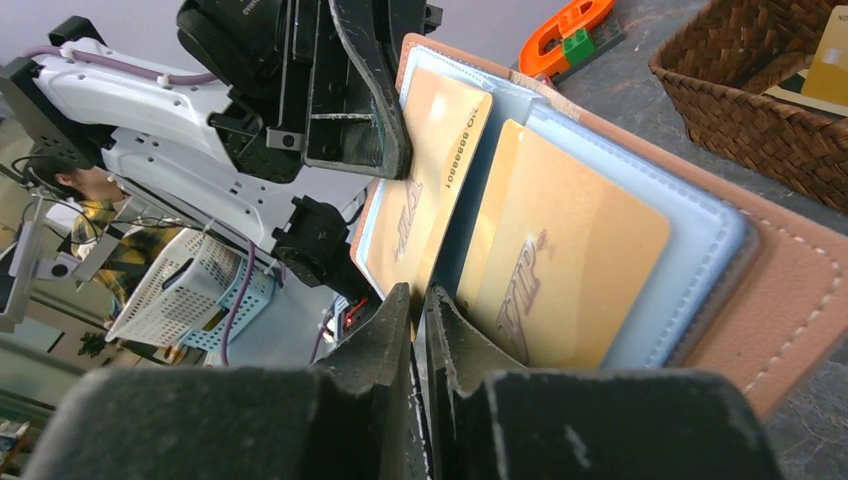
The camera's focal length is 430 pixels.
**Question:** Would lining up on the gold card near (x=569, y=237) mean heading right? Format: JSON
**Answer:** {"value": true}

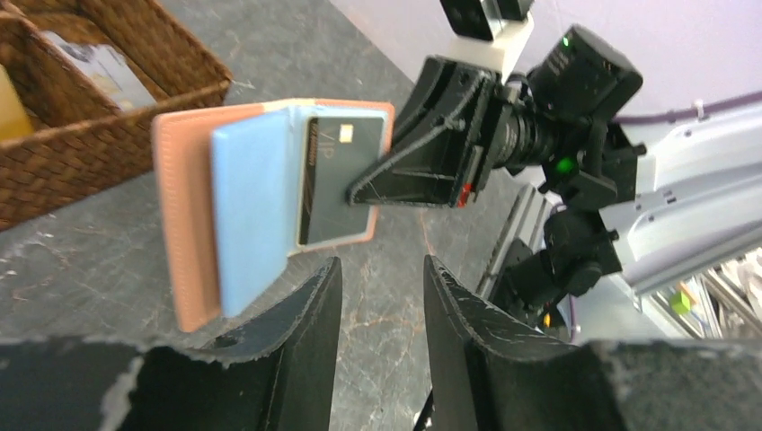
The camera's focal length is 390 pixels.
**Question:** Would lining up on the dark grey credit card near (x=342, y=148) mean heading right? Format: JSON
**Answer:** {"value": false}

